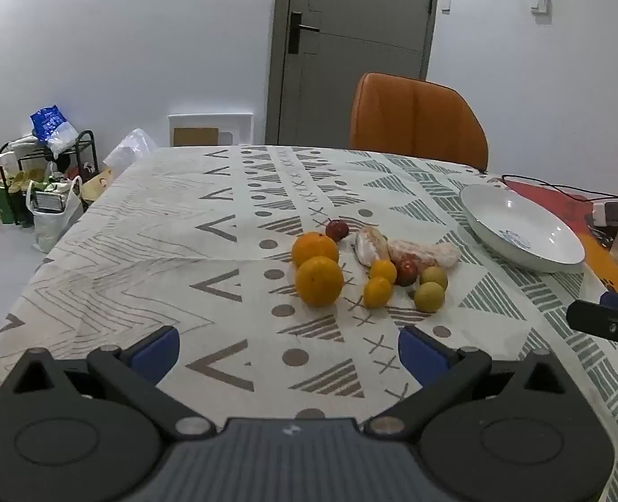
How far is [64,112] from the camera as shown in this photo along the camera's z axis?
1.401m

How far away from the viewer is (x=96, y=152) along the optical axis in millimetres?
1580

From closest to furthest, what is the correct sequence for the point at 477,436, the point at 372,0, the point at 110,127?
1. the point at 477,436
2. the point at 372,0
3. the point at 110,127

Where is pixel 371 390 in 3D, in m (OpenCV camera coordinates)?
(0.043, 0.094, 0.208)

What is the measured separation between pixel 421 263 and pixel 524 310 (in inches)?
5.00

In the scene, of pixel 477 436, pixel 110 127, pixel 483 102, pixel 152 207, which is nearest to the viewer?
pixel 477 436

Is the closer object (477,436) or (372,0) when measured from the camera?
(477,436)

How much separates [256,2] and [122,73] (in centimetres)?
80.2

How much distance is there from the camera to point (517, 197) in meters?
0.463

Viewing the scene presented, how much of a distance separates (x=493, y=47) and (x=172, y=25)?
60.92 inches

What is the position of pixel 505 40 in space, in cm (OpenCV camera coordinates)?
(84.7, -88.1, 100.6)

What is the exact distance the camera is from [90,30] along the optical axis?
118.8cm

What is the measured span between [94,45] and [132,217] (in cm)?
168.5

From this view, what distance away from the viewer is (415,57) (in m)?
1.605

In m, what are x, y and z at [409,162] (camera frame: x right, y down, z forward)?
(0.201, -0.174, 0.622)

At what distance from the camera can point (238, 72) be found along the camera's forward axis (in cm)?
152.7

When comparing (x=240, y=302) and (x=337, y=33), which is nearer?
(x=240, y=302)

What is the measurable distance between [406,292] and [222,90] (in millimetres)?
1639

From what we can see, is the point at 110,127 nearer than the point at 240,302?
No

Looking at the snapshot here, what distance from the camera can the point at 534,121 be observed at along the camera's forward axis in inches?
38.22

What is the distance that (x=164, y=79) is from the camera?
1.465 m

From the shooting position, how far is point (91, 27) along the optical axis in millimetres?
1182

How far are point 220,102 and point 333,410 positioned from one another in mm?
1735
